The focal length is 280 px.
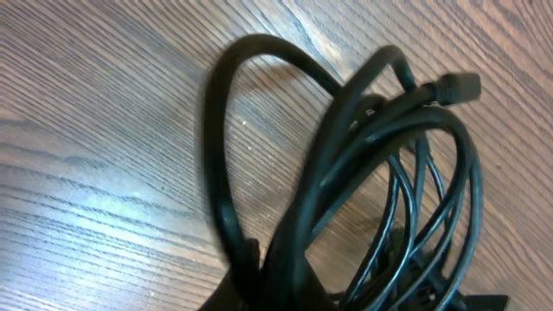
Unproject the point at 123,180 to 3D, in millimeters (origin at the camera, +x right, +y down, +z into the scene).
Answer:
(-109, 18, 198)

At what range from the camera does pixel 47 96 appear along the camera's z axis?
0.172m

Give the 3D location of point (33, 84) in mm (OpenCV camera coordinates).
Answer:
(-148, -43, 169)

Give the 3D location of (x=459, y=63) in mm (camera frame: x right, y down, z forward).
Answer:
(149, -76, 229)

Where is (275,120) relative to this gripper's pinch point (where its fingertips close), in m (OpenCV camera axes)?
(-0.001, -0.060, 0.114)

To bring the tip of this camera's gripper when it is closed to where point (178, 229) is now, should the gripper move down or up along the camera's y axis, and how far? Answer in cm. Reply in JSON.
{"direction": "down", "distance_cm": 2.4}

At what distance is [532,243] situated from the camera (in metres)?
0.323

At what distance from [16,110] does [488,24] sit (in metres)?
0.343

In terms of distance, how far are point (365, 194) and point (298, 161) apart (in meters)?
0.073

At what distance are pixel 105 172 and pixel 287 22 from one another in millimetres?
162

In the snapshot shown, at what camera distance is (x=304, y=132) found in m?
0.217

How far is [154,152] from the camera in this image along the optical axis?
0.646 feet

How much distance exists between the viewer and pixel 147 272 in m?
0.225

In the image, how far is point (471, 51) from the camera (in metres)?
0.228

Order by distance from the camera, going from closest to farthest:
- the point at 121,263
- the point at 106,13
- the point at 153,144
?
the point at 106,13 → the point at 153,144 → the point at 121,263

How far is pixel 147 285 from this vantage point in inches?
8.99

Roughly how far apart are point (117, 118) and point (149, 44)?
53mm

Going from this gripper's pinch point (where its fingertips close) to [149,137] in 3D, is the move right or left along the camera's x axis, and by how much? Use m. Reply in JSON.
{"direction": "left", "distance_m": 0.087}

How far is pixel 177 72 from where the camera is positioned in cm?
18.4

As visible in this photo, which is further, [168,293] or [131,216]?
[168,293]

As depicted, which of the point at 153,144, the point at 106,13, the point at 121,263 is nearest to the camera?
the point at 106,13

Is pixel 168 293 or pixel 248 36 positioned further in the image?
pixel 168 293

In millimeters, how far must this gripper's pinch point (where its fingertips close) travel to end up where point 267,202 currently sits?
134

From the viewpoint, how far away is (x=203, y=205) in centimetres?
21.8

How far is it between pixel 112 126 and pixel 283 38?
12.9cm

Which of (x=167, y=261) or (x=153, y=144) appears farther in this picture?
(x=167, y=261)

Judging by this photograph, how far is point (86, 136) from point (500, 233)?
0.403 m
